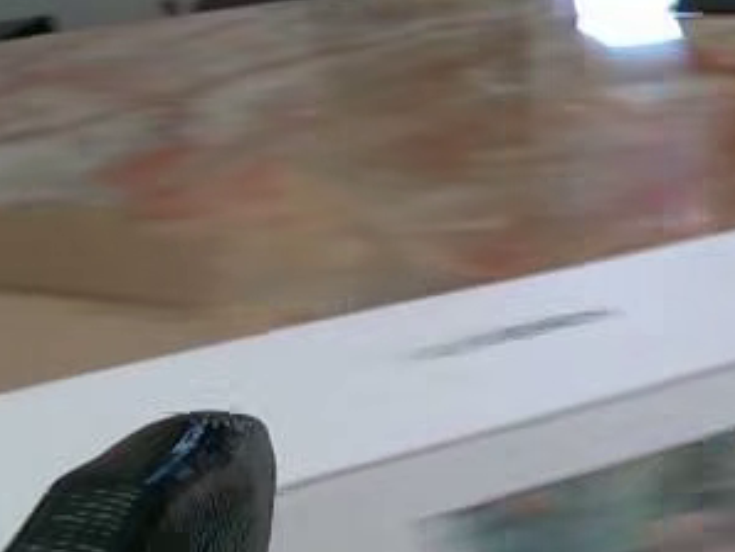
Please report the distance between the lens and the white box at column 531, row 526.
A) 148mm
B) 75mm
A) 148mm
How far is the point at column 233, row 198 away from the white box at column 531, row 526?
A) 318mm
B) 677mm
A) 318mm
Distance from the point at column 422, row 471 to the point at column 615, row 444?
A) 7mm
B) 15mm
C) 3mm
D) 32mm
D) 32mm
